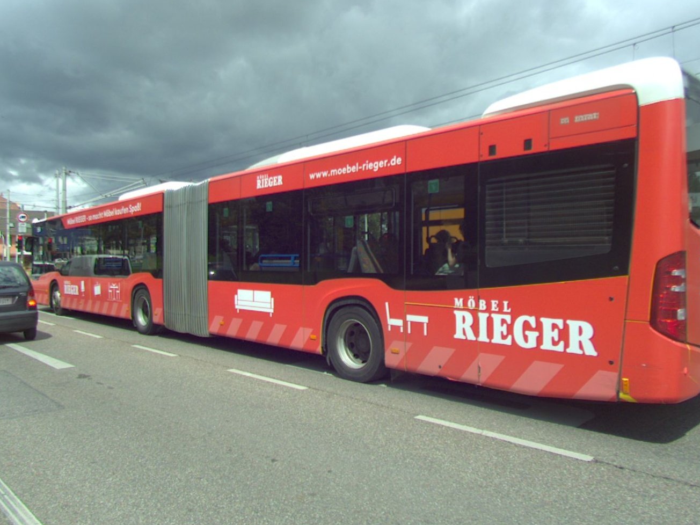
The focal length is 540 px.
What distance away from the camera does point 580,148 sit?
4554 millimetres

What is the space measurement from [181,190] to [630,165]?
24.0 feet

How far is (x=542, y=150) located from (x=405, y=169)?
1515 millimetres

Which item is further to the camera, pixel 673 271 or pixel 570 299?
pixel 570 299

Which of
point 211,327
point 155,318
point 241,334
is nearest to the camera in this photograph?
point 241,334

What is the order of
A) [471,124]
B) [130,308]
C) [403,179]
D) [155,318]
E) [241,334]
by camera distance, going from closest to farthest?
1. [471,124]
2. [403,179]
3. [241,334]
4. [155,318]
5. [130,308]

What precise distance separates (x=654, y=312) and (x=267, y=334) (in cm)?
484

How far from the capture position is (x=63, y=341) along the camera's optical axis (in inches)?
395

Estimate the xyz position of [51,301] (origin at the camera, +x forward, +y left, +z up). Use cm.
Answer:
(1475, 855, -110)

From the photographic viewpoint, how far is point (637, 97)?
4307 millimetres

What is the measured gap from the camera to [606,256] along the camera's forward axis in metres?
4.47

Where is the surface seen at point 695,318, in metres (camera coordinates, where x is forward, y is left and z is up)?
(4.21, -2.56, -0.40)

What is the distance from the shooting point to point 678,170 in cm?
417

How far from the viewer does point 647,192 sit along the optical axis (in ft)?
14.0

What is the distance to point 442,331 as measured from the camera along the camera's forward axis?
5540 mm

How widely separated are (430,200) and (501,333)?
3.74m

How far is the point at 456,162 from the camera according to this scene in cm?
540

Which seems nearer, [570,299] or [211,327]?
[570,299]

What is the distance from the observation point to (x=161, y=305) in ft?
32.6

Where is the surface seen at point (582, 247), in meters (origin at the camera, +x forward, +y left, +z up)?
(4.60, -1.92, 0.12)

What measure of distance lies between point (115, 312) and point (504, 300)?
30.2ft

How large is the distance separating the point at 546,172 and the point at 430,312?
1.74m

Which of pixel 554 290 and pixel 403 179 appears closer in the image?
pixel 554 290
